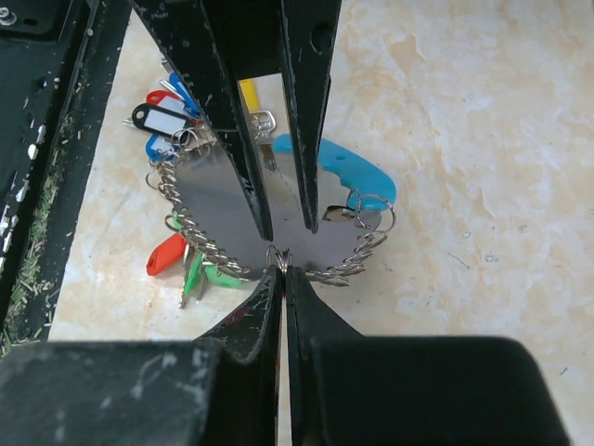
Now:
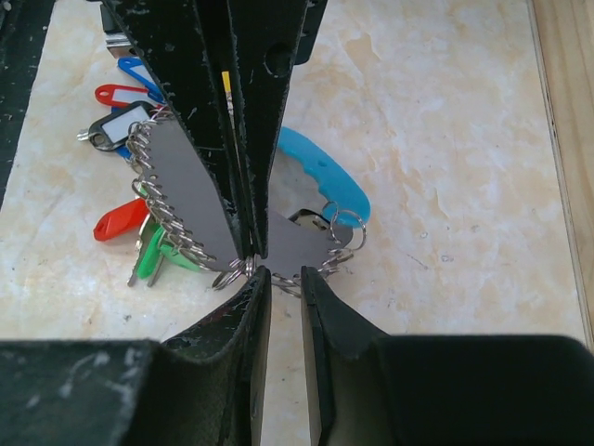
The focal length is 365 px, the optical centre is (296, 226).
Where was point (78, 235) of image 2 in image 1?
[142, 229]
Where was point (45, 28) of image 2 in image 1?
[118, 49]
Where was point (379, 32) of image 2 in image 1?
[424, 32]
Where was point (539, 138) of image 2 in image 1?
out of view
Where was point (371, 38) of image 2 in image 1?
[416, 39]
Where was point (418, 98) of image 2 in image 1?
[463, 97]
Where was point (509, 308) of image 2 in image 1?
[560, 312]
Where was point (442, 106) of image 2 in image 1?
[489, 104]
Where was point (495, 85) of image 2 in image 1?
[550, 80]
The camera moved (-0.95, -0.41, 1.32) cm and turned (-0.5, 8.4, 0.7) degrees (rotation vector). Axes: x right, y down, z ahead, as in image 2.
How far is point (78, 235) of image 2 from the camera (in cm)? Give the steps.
Same point in image 1: (142, 229)
Lens distortion: small
With the camera's turn undone = (142, 229) rotated by (0.5, -8.4, -0.7) degrees = (74, 228)
Disparity in y = 228 - 235 = -7 px, too small to triangulate
Estimated depth ≈ 23.2 cm
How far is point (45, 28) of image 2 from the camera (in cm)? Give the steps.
Same point in image 1: (118, 49)
Lens distortion: small
With the camera's turn undone = (118, 49) rotated by (0.5, -8.4, -0.7) degrees = (43, 32)
Disparity in y = 32 - 28 = 4 px, too small to triangulate
Estimated depth ≈ 27.4 cm
